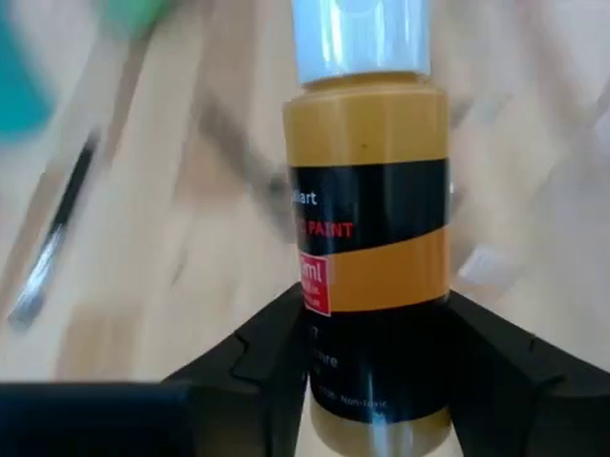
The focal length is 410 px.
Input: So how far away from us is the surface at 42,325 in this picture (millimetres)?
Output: Maybe 238 millimetres.
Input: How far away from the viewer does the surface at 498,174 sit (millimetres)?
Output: I'd say 315 millimetres.
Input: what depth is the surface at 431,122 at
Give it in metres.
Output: It's 0.076 metres away.
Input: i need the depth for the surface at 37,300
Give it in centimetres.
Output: Depth: 24.5 centimetres.
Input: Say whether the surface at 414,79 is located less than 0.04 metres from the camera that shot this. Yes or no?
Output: No
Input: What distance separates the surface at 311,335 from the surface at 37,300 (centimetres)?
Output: Roughly 22.0 centimetres in a straight line.
